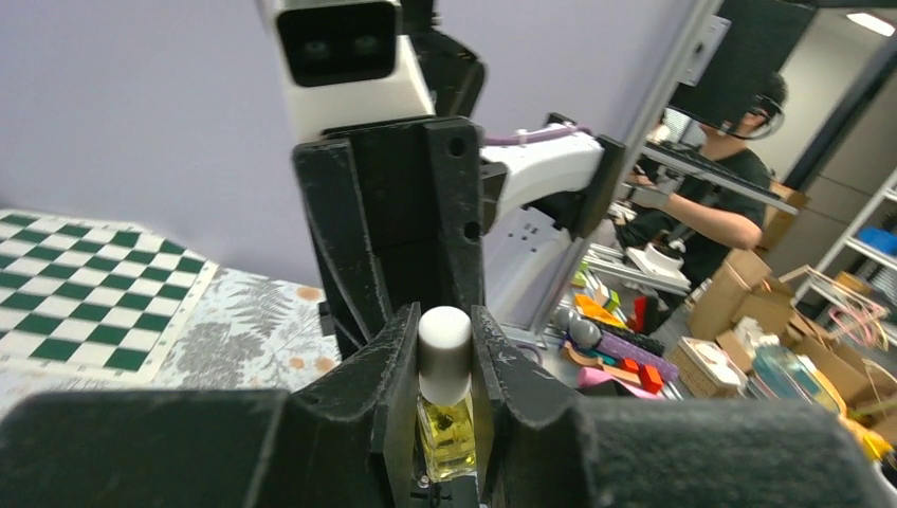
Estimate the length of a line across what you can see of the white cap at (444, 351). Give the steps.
Physical size: about 3.1 cm
Edge pixels: (444, 306), (444, 405)
Apparent size = 405 - 306 = 99 px
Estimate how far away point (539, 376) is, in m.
0.09
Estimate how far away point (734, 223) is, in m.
1.29
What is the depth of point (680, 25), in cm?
67.6
